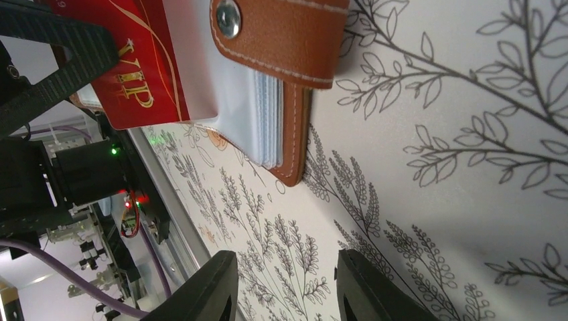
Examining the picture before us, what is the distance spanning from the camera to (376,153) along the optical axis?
7.9cm

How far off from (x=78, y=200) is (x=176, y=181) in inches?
5.12

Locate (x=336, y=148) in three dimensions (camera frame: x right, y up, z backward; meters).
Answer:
(0.016, 0.005, -0.090)

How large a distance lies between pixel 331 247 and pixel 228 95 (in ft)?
0.228

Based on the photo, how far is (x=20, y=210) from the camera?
0.805 ft

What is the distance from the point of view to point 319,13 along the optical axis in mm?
65

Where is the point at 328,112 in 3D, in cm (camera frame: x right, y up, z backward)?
(1.3, 1.6, -8.8)

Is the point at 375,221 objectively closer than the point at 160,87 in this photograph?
Yes

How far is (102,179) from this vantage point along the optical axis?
0.978ft

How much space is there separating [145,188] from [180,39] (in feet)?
0.703

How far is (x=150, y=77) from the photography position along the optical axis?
0.126 meters

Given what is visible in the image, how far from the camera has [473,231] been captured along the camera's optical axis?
0.065 meters

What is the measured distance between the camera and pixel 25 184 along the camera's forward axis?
0.249 metres

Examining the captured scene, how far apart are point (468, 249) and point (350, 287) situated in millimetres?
32

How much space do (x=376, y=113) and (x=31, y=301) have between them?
4233mm

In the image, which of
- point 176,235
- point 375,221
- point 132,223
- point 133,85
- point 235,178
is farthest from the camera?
point 132,223

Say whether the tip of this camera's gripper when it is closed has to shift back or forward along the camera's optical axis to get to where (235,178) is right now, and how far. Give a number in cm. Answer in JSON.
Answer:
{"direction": "forward", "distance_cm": 5.6}

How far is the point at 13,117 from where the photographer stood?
115 mm

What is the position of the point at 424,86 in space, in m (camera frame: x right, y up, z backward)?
(0.031, 0.017, -0.064)

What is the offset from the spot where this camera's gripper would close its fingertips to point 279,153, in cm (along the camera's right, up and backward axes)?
(-0.4, 3.7, -1.1)

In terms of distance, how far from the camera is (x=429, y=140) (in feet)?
0.219

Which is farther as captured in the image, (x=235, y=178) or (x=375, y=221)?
(x=235, y=178)

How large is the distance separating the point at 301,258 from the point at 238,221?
53 millimetres

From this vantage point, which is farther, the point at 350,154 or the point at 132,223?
the point at 132,223

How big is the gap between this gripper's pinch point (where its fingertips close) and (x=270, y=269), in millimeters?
63

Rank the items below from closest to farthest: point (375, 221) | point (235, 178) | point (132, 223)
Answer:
point (375, 221) → point (235, 178) → point (132, 223)

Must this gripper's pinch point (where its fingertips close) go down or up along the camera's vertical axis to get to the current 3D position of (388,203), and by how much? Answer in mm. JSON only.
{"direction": "up", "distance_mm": 22}
